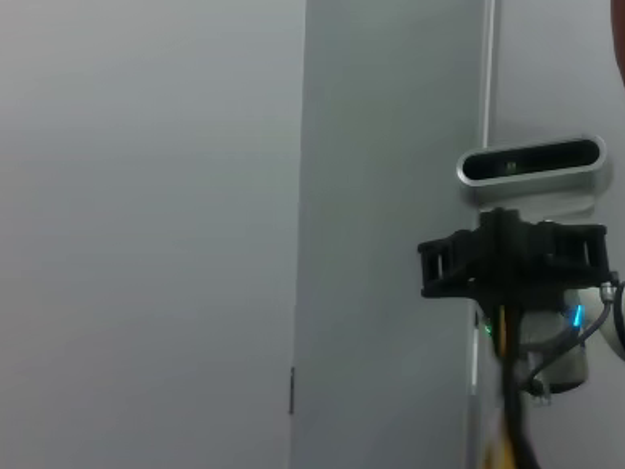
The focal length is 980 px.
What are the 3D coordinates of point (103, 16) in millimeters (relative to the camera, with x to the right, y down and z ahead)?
(-174, -182, 805)

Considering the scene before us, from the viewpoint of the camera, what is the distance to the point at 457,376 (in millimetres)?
1315

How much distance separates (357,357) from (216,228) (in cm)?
52.6

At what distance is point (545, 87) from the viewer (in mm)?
1277

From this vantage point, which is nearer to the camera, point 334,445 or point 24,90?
point 24,90

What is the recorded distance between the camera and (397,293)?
130.6cm

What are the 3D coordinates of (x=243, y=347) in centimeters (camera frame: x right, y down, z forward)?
(-6.0, 9.7, 84.7)

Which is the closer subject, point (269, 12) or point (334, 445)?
point (269, 12)

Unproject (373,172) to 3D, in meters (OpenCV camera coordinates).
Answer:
(0.081, -0.082, 1.300)

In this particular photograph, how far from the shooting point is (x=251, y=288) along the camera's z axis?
844 mm

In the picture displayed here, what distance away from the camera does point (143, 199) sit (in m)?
0.824

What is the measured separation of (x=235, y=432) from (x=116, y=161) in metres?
0.254

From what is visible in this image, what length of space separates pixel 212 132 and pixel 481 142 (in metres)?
0.550

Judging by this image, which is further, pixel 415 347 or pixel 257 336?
pixel 415 347

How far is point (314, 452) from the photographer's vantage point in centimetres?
132.0

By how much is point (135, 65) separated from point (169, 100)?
0.133 feet

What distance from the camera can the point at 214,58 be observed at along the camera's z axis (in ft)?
2.695

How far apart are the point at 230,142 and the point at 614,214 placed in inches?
25.93

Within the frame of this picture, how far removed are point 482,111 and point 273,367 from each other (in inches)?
22.37

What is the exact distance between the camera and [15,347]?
0.822 meters

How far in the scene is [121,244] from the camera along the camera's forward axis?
82.5 centimetres
